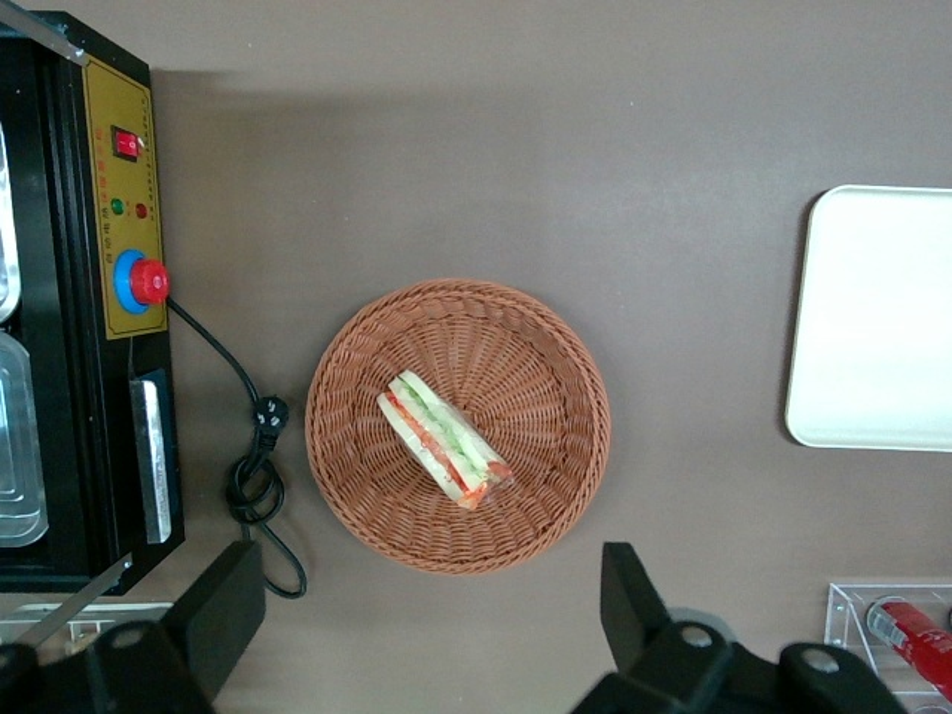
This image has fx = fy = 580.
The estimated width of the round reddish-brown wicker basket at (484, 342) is 0.289 m.
